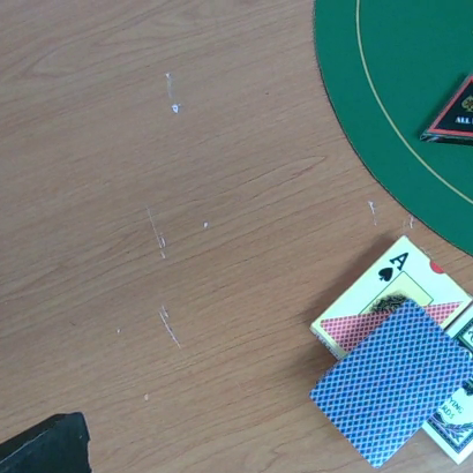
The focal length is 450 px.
In the approach direction, what's the distance between the fingertips and the blue-backed playing card seen at (378, 395)? (in inches) Number only. Answer: 6.0
How far must the arm move sideways so the gripper is aligned with the blue-backed playing card seen at (378, 395)? (in inches) Number only. Use signs: + is right. Answer: 2.0
